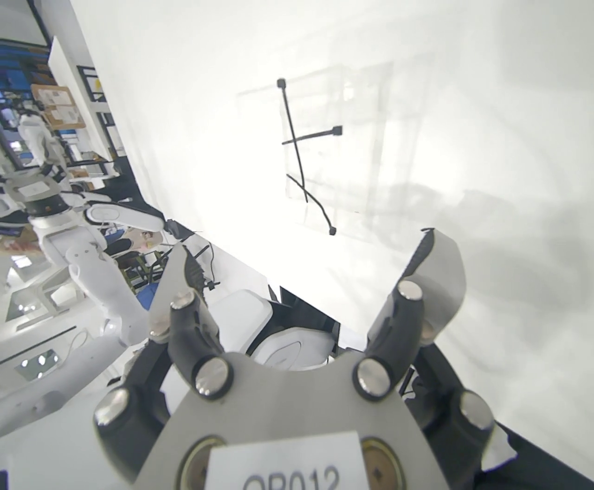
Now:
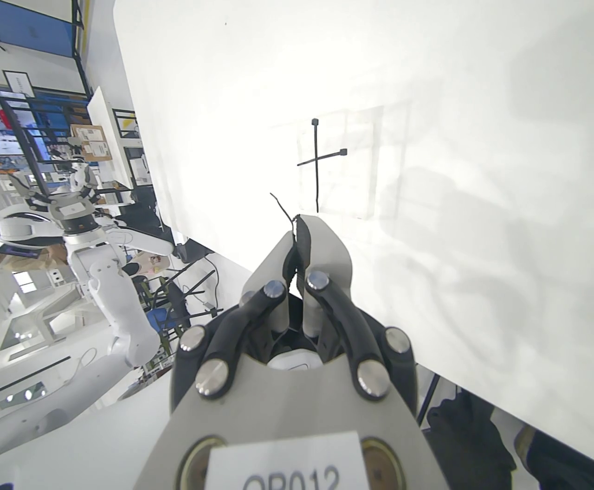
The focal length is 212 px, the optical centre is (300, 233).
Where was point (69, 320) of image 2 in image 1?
[70, 293]
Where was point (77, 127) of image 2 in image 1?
[39, 88]
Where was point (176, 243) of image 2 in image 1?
[166, 219]
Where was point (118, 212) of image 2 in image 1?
[102, 185]
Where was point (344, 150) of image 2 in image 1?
[338, 128]
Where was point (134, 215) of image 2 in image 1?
[120, 189]
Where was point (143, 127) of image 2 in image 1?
[108, 91]
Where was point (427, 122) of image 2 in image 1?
[456, 87]
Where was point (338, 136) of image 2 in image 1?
[332, 106]
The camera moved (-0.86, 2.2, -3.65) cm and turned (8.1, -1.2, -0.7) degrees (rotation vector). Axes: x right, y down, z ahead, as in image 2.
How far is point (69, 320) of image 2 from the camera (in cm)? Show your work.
Match in image 1: (70, 293)
Lens distortion: too large to triangulate
Depth by eye ≈ 402.4 cm
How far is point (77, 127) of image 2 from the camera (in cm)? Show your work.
Match in image 1: (39, 88)
Lens distortion: too large to triangulate
Depth by eye ≈ 133.6 cm
